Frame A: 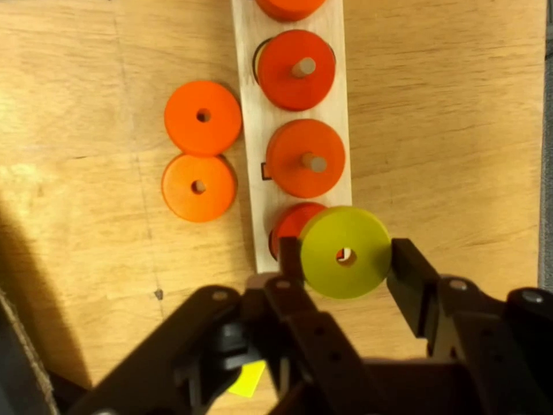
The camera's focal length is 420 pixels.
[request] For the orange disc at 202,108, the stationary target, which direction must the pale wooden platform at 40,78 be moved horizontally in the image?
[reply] Right
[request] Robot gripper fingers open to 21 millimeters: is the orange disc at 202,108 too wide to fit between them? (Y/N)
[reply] Y
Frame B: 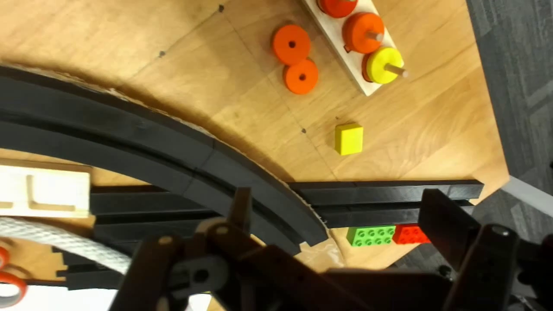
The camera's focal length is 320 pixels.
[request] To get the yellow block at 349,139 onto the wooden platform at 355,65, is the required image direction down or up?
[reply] Up
